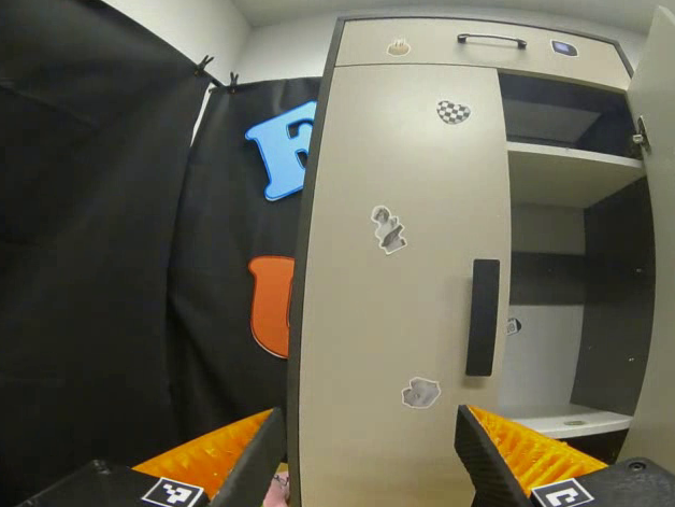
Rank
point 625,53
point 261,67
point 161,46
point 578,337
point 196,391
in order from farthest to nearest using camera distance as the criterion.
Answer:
point 261,67
point 196,391
point 161,46
point 578,337
point 625,53

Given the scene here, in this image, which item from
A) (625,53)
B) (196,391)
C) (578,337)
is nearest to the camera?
(625,53)

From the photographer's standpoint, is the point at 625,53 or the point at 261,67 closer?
the point at 625,53

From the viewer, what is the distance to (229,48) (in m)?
1.49

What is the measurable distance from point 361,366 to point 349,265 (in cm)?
13.5

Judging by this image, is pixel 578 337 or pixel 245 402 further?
pixel 245 402

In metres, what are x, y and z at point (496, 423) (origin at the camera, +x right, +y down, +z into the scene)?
(0.062, 0.078, 0.112)

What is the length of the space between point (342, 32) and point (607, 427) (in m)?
0.81

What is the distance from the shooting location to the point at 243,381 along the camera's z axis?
0.88 meters

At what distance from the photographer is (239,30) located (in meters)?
1.53

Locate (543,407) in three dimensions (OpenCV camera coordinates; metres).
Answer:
(0.415, 0.362, 0.549)

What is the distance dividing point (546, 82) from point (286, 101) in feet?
2.67

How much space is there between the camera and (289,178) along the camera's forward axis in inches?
37.38

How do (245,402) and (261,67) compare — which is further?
(261,67)

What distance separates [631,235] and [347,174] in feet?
1.48

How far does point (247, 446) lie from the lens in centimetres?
10.5

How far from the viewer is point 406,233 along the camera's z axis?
387mm

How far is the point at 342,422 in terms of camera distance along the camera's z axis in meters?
0.37

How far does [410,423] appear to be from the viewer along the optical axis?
1.158 feet

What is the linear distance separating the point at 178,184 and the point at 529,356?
1.02 m

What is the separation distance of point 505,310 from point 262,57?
182.4 centimetres

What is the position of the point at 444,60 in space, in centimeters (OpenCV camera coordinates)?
(14.5, -32.3, 41.3)

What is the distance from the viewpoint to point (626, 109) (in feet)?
1.15
